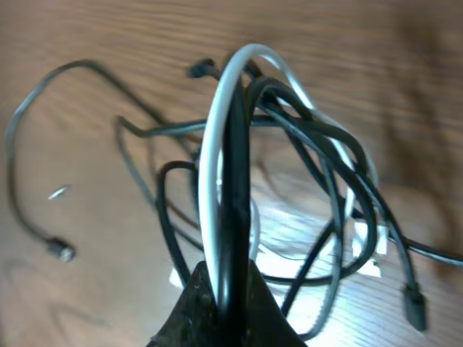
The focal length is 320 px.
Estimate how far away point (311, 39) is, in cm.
19.8
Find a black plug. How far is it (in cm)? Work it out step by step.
Location: (415, 298)
Endpoints: (413, 288), (416, 329)
Apparent span = √((416 − 413)² + (329 − 288)²) = 41 px
Actual span ≈ 2.4 cm
Depth = focal length × actual span ÷ apparent span = 320 × 2.4 ÷ 41 = 18.7 cm
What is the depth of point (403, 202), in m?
0.181
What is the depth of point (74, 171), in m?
0.334
